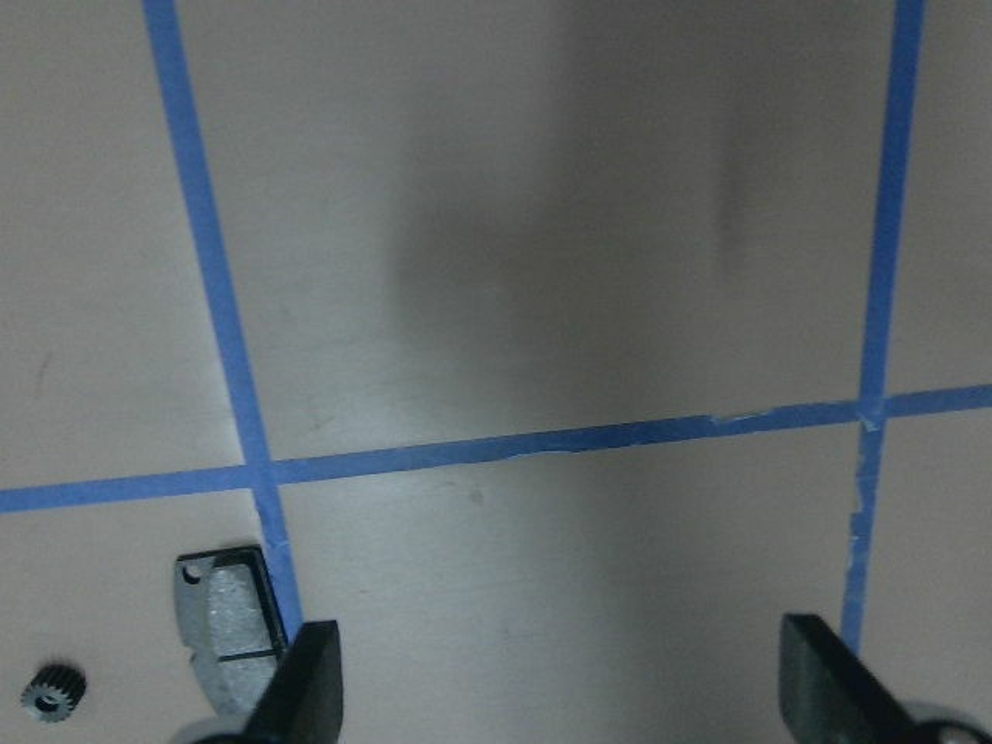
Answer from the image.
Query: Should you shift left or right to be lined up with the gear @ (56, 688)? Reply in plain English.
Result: For the gear @ (56, 688), it's left.
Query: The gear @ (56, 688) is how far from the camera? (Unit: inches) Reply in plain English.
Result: Close to 11.7 inches.
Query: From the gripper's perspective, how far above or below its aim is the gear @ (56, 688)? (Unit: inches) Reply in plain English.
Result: About 3.5 inches down.
